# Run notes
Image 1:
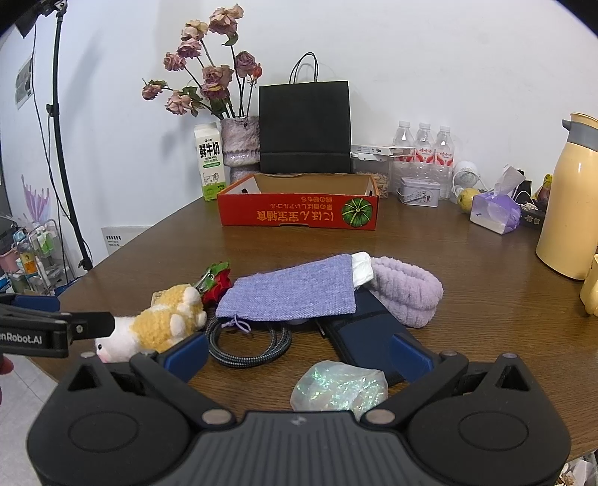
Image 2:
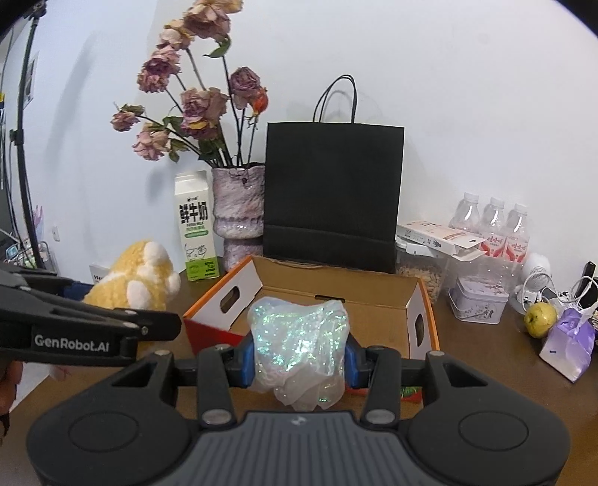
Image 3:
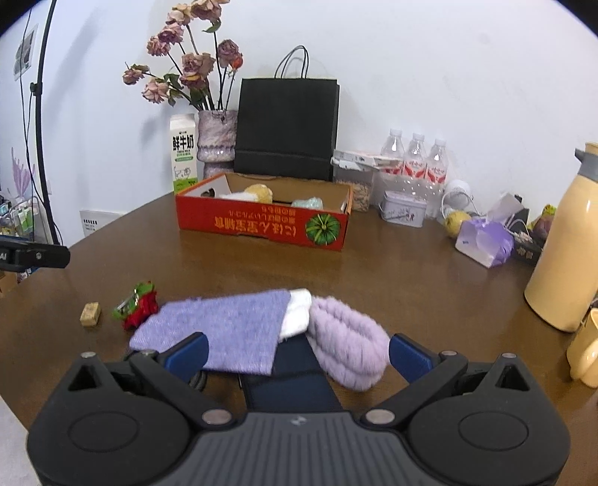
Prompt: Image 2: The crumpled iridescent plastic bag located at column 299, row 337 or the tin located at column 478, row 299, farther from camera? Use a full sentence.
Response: Between the crumpled iridescent plastic bag located at column 299, row 337 and the tin located at column 478, row 299, the more distant from the lens is the tin.

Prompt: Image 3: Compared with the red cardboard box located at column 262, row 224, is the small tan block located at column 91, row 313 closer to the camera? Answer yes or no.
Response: yes

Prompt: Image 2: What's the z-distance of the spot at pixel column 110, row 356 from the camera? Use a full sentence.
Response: From the lens, the spot at pixel column 110, row 356 is about 9 centimeters away.

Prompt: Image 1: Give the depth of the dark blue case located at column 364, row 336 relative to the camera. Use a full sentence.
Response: The camera is separated from the dark blue case located at column 364, row 336 by 24 centimeters.

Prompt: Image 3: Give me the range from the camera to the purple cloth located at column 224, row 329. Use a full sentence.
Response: Along the camera's viewing axis, the purple cloth located at column 224, row 329 is 24 centimeters out.

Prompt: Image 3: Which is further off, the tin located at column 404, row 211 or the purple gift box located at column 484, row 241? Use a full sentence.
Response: As for the tin located at column 404, row 211 and the purple gift box located at column 484, row 241, the farther away is the tin.

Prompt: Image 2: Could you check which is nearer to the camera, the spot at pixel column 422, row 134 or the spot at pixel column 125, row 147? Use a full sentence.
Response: Between the spot at pixel column 422, row 134 and the spot at pixel column 125, row 147, the lens is nearest to the spot at pixel column 422, row 134.

